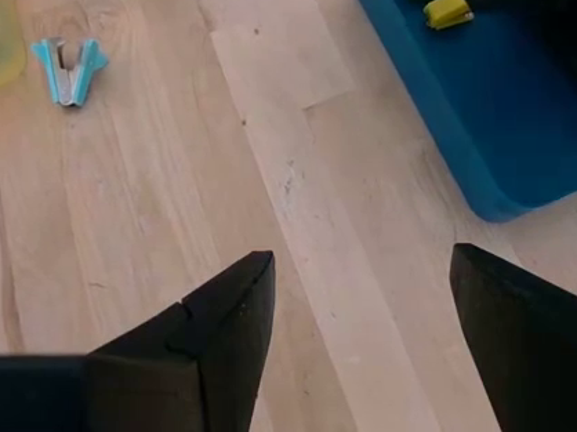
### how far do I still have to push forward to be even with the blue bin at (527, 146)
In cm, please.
21.9

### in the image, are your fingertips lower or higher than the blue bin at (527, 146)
lower

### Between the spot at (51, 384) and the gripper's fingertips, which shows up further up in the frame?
the gripper's fingertips

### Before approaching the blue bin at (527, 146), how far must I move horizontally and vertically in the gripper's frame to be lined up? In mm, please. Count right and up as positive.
[142, -33]

